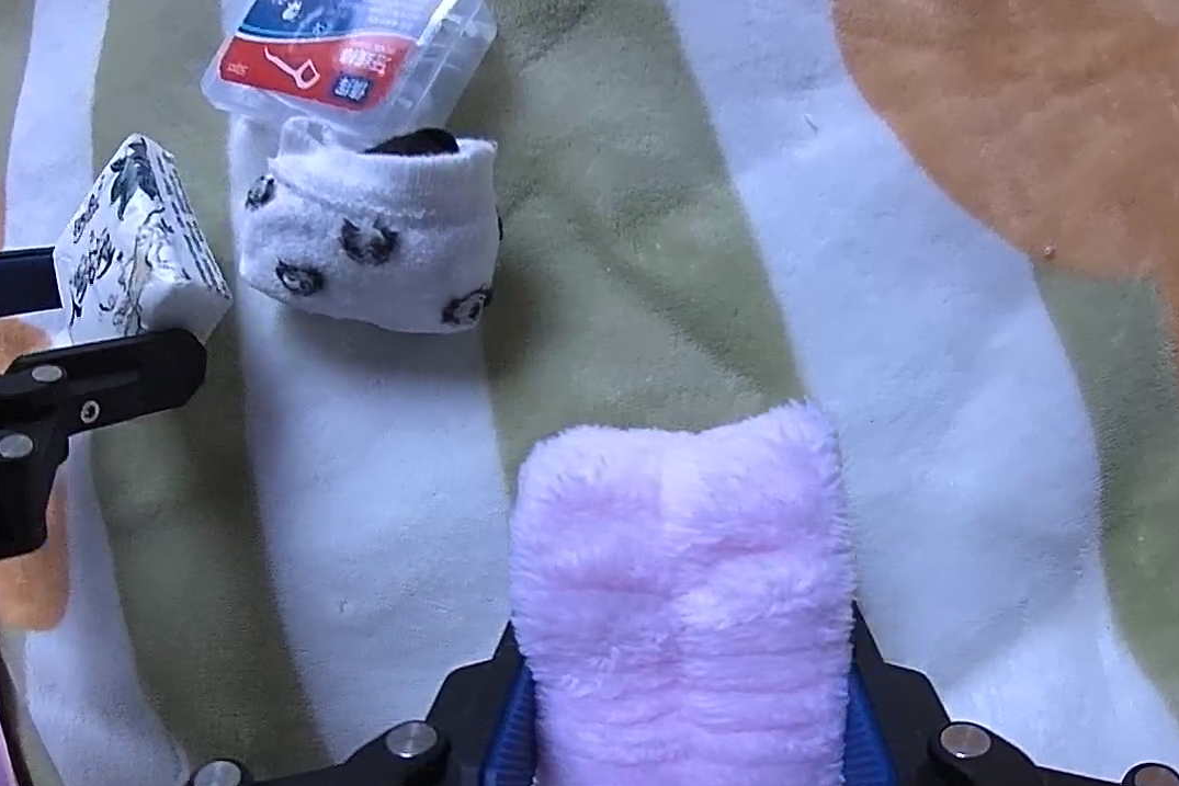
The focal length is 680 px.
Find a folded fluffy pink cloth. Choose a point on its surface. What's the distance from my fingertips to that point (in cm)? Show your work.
Where the fingertips would meet: at (679, 622), depth ≈ 12.9 cm
Folded fluffy pink cloth: at (681, 647), depth ≈ 8.9 cm
Forward = object depth - fingertip depth = 8.9 - 12.9 = -4.0 cm
Right of the fingertips ≈ 0.0 cm
Down from the fingertips ≈ -0.8 cm
Distance = √(forward² + right² + down²) = √((-4.0)² + 0.0² + (-0.8)²) = 4.1 cm
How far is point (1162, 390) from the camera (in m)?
0.134
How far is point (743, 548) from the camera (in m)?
0.089
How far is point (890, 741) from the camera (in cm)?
7.4
